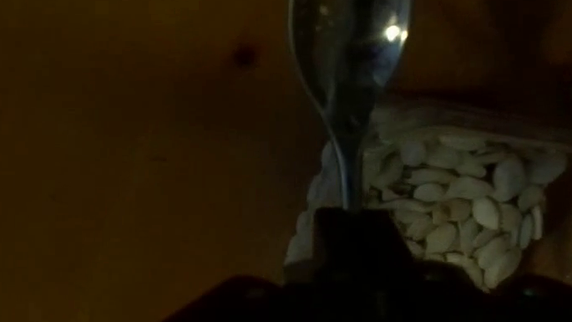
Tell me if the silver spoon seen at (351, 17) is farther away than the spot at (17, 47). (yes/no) No
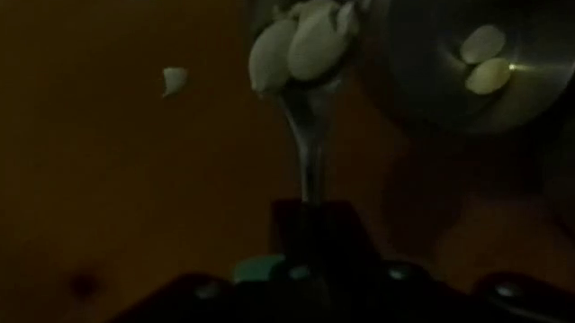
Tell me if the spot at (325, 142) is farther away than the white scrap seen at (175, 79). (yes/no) No
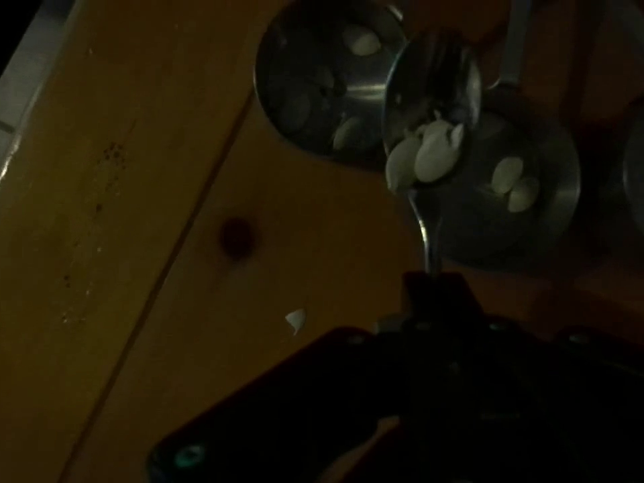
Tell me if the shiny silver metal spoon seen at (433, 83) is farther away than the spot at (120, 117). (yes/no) No
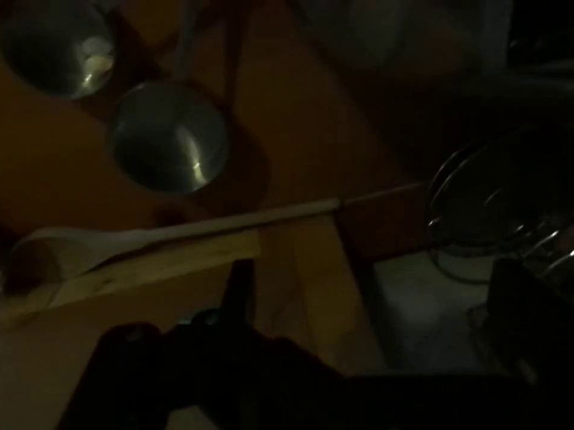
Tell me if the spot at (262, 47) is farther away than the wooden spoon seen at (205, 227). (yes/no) No
